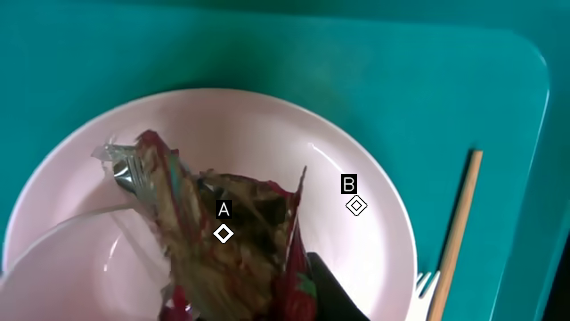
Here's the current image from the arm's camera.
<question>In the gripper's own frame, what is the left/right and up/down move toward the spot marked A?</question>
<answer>1.5 centimeters to the left, then 2.2 centimeters up</answer>
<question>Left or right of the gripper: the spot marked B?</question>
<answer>right</answer>
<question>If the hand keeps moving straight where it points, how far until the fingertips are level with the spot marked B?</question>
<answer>about 4.3 centimeters</answer>
